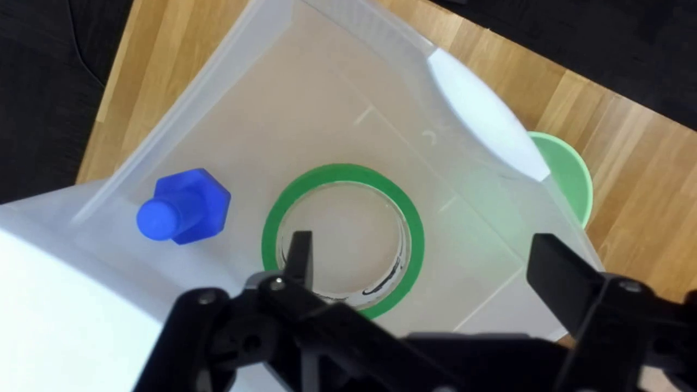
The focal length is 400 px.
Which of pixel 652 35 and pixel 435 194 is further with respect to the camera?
pixel 652 35

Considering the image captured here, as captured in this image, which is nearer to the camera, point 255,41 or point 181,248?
point 255,41

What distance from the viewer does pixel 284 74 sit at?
253mm

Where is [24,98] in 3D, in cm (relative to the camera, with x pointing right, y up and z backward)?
(-98.1, 30.4, -121.4)

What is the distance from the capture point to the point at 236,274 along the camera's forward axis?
10.97 inches

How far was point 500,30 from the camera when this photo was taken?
48.69 inches

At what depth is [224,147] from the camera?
0.260 metres

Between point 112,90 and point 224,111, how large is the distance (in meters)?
0.295

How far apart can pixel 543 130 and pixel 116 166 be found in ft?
1.694

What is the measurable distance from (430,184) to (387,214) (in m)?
0.035

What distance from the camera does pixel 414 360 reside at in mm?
76

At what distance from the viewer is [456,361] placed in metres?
0.087

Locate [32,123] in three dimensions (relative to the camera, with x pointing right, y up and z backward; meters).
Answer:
(-0.967, 0.228, -1.227)

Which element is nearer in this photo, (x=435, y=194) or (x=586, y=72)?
(x=435, y=194)

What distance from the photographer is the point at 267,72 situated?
0.828 feet

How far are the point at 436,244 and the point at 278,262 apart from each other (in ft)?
0.362

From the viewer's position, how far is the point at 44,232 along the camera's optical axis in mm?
188

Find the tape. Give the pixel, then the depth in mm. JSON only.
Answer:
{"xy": [342, 172], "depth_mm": 241}
